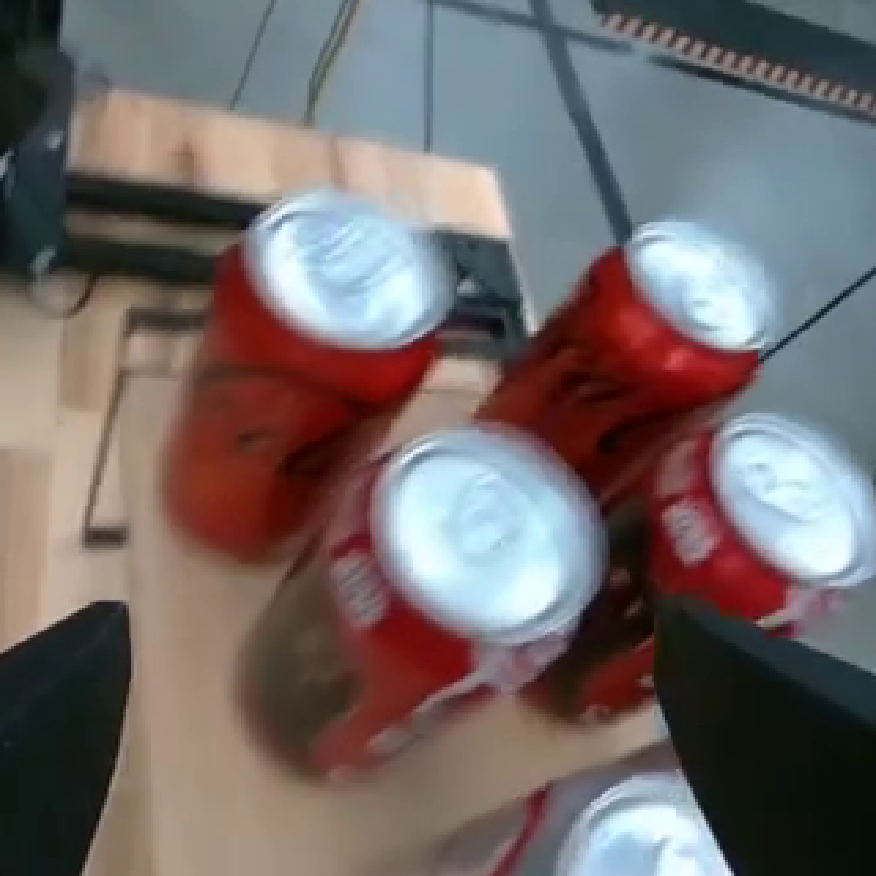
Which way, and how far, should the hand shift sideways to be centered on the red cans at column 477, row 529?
Right: 1.0 in
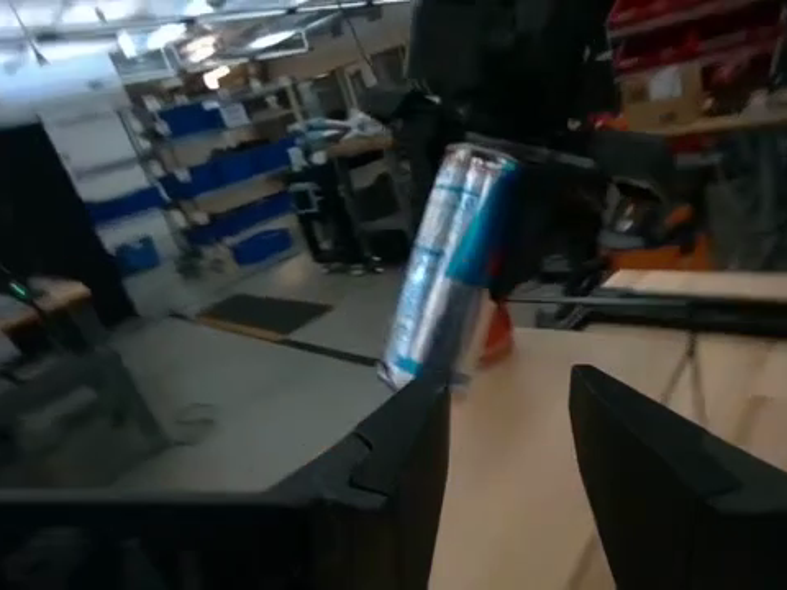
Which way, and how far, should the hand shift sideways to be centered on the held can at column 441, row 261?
Left: 0.9 in
